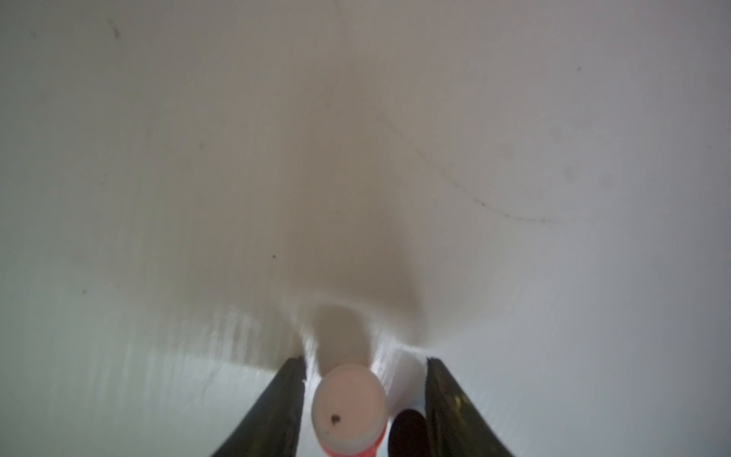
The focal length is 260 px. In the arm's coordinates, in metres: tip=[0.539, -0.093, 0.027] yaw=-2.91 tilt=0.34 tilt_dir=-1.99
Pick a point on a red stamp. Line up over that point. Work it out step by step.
Red stamp: pixel (348, 411)
Going straight down, the gripper lands at: (364, 371)
Gap right in the image ≈ -0.008 m
Gap up in the image ≈ -0.004 m
Image right, in the arm's axes = (cos(yaw), sin(yaw)) = (cos(-2.91), sin(-2.91)) = (-0.973, -0.230)
Image up, in the arm's axes = (-sin(yaw), cos(yaw)) = (0.230, -0.973)
Move = gap right * image right + gap up * image up = -0.008 * (-0.973, -0.230) + (-0.004) * (0.230, -0.973) = (0.007, 0.006) m
New position = tip + move = (0.539, -0.093) + (0.007, 0.006) = (0.546, -0.087) m
Distance to move = sqrt(0.007^2 + 0.006^2) = 0.009 m
Lined up before the move (within 0.02 m)? 0.009 < 0.02, so yes
